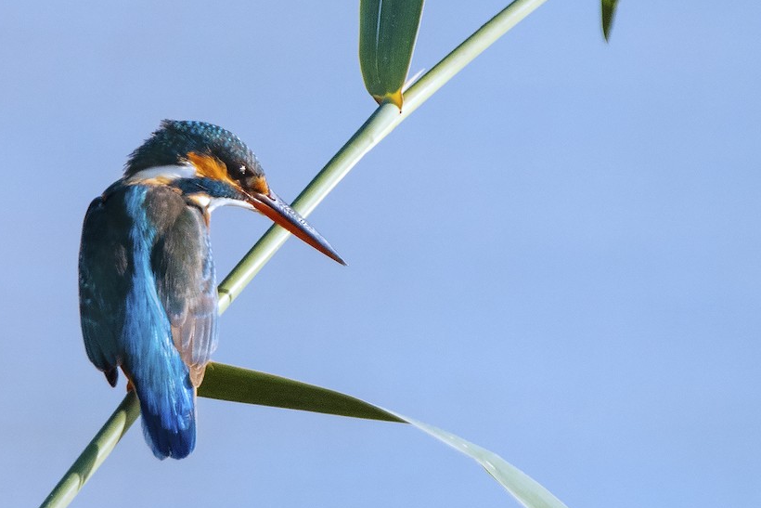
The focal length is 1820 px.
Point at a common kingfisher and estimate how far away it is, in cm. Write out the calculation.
Location: (169, 267)
Edges: (148, 444), (199, 123)
Size in pixels = sqrt((199 - 148)^2 + (444 - 123)^2) = 325 px
Actual size ≈ 11.0 cm
Depth = focal length * actual size / size in pixels = 1820 * 11.0 / 325 = 61.6 cm
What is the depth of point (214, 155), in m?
0.688
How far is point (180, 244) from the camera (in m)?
0.625
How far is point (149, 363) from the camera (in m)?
0.572
